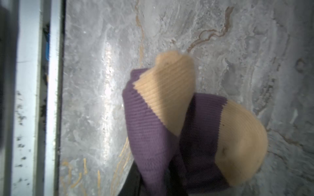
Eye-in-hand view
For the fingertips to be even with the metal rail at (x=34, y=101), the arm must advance 0.03 m.
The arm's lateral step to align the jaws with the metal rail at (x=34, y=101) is 0.11 m to the left.
